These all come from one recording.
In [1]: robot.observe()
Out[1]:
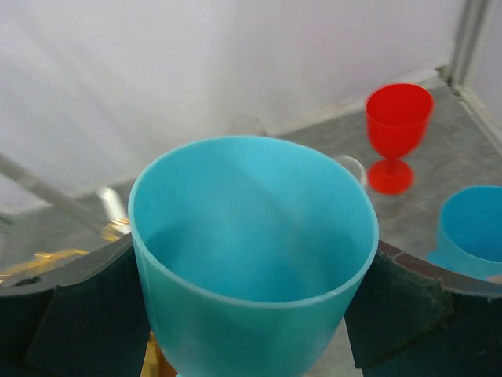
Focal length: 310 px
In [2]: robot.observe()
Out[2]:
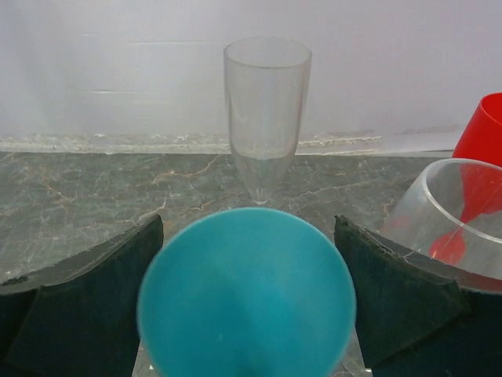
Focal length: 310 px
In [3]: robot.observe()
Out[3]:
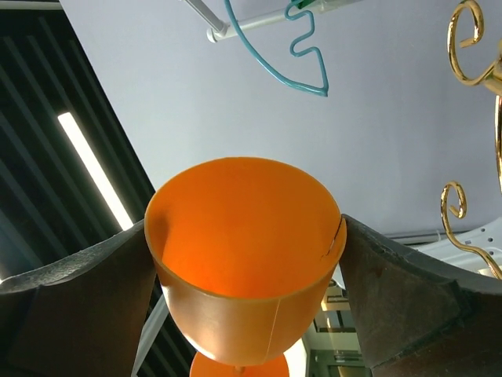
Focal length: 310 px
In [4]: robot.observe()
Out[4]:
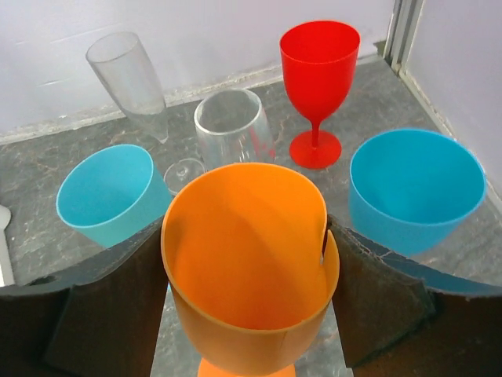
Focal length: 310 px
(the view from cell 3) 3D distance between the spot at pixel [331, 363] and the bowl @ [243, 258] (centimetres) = 443.1
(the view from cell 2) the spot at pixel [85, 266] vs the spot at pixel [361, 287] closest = spot at pixel [85, 266]
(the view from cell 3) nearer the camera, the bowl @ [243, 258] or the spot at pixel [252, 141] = bowl @ [243, 258]
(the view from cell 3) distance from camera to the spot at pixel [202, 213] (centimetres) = 15.9
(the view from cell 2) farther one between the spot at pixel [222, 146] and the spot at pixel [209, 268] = spot at pixel [222, 146]
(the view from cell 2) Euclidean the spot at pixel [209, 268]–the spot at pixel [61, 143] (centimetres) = 41.3
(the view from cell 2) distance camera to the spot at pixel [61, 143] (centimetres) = 44.1
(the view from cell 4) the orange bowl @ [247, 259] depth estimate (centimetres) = 17.5
